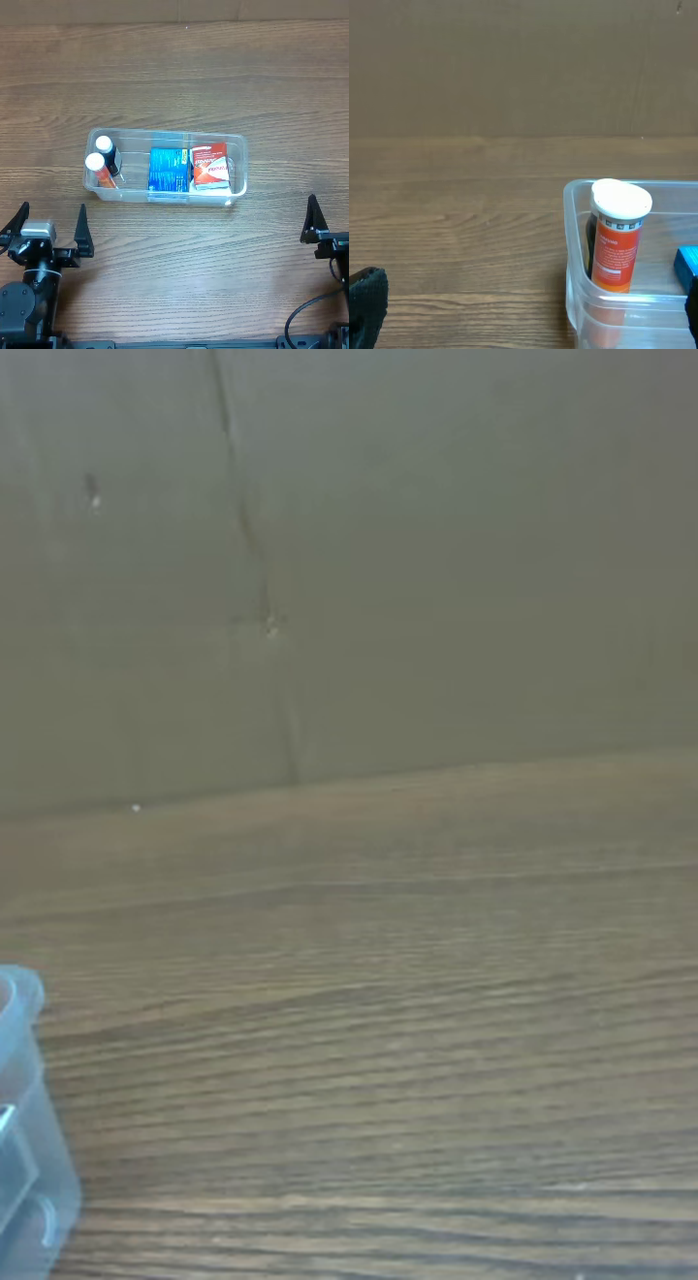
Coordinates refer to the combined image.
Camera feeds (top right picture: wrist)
Q: Question for the scene: gripper goes 10 cm ahead in its facing direction — is the bottle at pixel [617, 254] still beyond it? Yes or no?
A: No
Q: teleop check: sideways distance from claw to the bottle at pixel [617, 254]? Report lengths in cm. Roughly is fine.
A: right: 5
